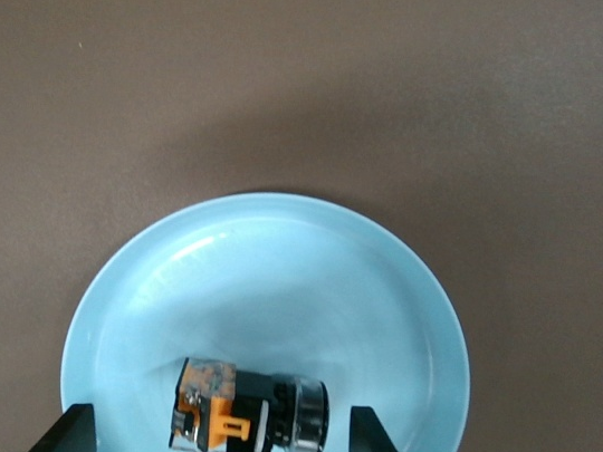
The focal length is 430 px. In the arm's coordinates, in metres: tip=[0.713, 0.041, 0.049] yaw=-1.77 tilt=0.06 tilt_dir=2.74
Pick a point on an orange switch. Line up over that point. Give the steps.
Orange switch: pixel (248, 416)
Going straight down, the gripper lands at: (224, 414)
Error right in the image ≈ 0.010 m
Error up in the image ≈ -0.002 m
Image right, in the arm's axes = (cos(yaw), sin(yaw)) = (cos(-1.77), sin(-1.77)) = (-0.198, -0.980)
Image up, in the arm's axes = (-sin(yaw), cos(yaw)) = (0.980, -0.198)
Move = error right · image right + error up · image up = 0.010 · (-0.198, -0.980) + (-0.002) · (0.980, -0.198) = (-0.004, -0.009) m
Goal = tip + move = (0.713, 0.041) + (-0.004, -0.009) = (0.709, 0.032) m
Length of the move = √((-0.004)² + (-0.009)²) = 0.010 m
Lined up before the move (within 0.02 m)? 0.010 < 0.02, so yes
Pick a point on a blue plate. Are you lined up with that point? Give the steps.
Blue plate: pixel (257, 223)
Going straight down, the gripper lands at: (224, 414)
Error right in the image ≈ 0.014 m
Error up in the image ≈ 0.076 m
Image right, in the arm's axes = (cos(yaw), sin(yaw)) = (cos(-1.77), sin(-1.77)) = (-0.198, -0.980)
Image up, in the arm's axes = (-sin(yaw), cos(yaw)) = (0.980, -0.198)
Move = error right · image right + error up · image up = 0.014 · (-0.198, -0.980) + 0.076 · (0.980, -0.198) = (0.072, -0.029) m
Goal = tip + move = (0.713, 0.041) + (0.072, -0.029) = (0.785, 0.012) m
Length of the move = √(0.072² + (-0.029)²) = 0.078 m
Lined up (within 0.02 m)? 0.078 ≥ 0.02, so no
